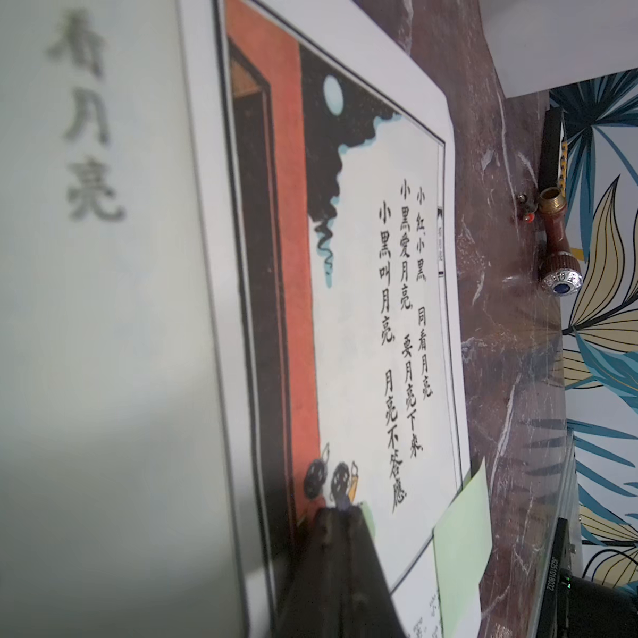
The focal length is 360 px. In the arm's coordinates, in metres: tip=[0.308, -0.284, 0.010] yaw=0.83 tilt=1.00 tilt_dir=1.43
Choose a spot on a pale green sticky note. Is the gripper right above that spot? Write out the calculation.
Pale green sticky note: at (463, 541)
Going straight down, the gripper lands at: (323, 514)
Gap right in the image ≈ 0.113 m
Gap up in the image ≈ -0.057 m
Image right, in the arm's axes = (cos(yaw), sin(yaw)) = (cos(0.83), sin(0.83)) = (0.675, 0.738)
Image up, in the arm's axes = (-sin(yaw), cos(yaw)) = (-0.738, 0.675)
Move = gap right * image right + gap up * image up = 0.113 * (0.675, 0.738) + (-0.057) * (-0.738, 0.675) = (0.118, 0.045) m
New position = tip + move = (0.308, -0.284) + (0.118, 0.045) = (0.426, -0.239) m
Distance to move = sqrt(0.118^2 + 0.045^2) = 0.126 m
Lined up (within 0.02 m)? 0.126 >= 0.02, so no
